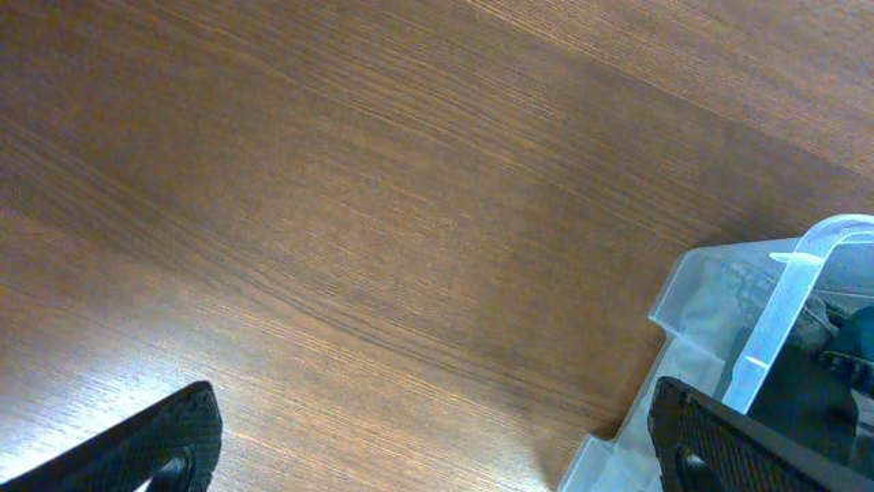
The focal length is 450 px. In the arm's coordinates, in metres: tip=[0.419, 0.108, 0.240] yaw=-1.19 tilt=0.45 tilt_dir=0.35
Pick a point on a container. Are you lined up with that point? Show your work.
Container: pixel (742, 289)
Going straight down, the gripper lands at: (430, 287)
Gap right in the picture ≈ 0.197 m
Gap up in the picture ≈ 0.008 m
Picture right, in the arm's axes = (cos(yaw), sin(yaw)) = (cos(-1.19), sin(-1.19)) = (0.372, -0.928)
Picture up, in the arm's axes = (-sin(yaw), cos(yaw)) = (0.928, 0.372)
Move = gap right * picture right + gap up * picture up = 0.197 * (0.372, -0.928) + 0.008 * (0.928, 0.372) = (0.081, -0.180) m
Goal = tip + move = (0.419, 0.108) + (0.081, -0.180) = (0.500, -0.072) m
Length of the move = sqrt(0.081^2 + (-0.180)^2) = 0.197 m
Lined up (within 0.02 m)? 0.197 >= 0.02, so no
